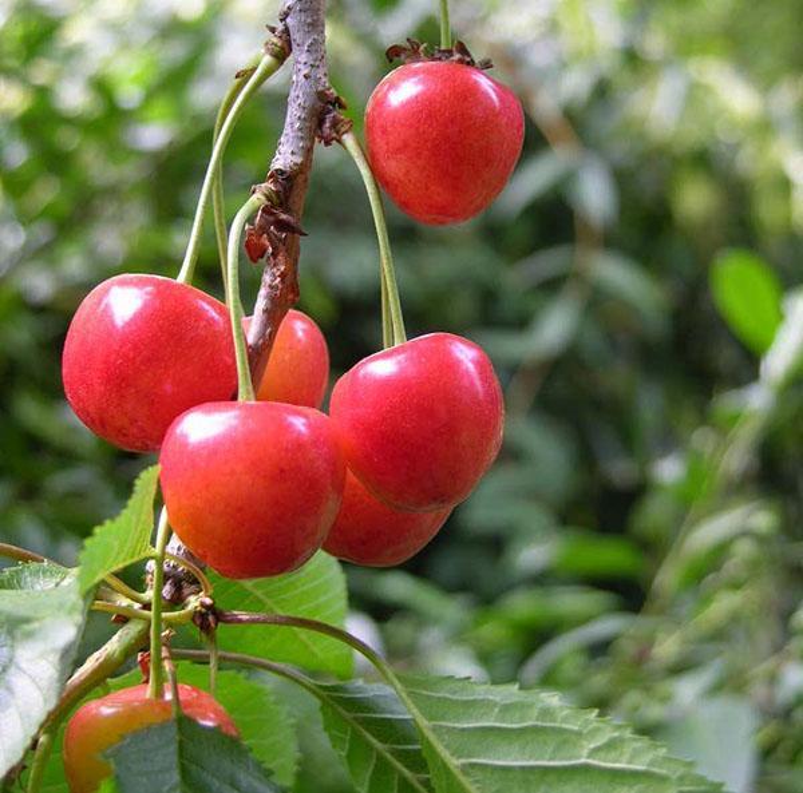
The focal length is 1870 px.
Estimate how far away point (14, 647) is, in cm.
21.6
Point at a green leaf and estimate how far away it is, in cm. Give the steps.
Pixel: (186, 761)
Edge pixels: (106, 753), (266, 773)
Span in pixels = √((266 - 106)² + (773 - 753)²) = 161 px
Actual span ≈ 2.0 cm
Depth = focal length × actual span / span in pixels = 1870 × 2.0 / 161 = 23.2 cm
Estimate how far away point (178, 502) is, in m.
0.229
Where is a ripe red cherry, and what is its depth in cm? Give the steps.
Pixel: (252, 484)
Edge pixels: (161, 466), (339, 500)
Span in pixels = √((339 - 161)² + (500 - 466)²) = 181 px
Actual span ≈ 2.2 cm
Depth = focal length × actual span / span in pixels = 1870 × 2.2 / 181 = 22.7 cm
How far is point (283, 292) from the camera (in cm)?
23.9
